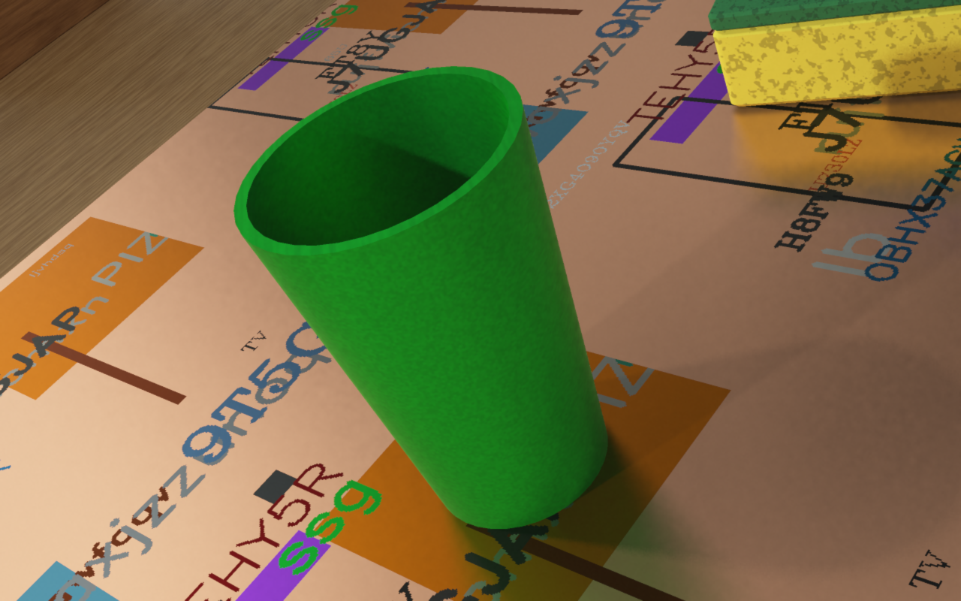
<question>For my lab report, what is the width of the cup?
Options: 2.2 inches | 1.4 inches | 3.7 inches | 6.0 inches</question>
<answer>2.2 inches</answer>
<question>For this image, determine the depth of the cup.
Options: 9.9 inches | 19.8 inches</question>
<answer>9.9 inches</answer>
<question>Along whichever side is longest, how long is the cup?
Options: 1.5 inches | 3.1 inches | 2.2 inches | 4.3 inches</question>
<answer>4.3 inches</answer>
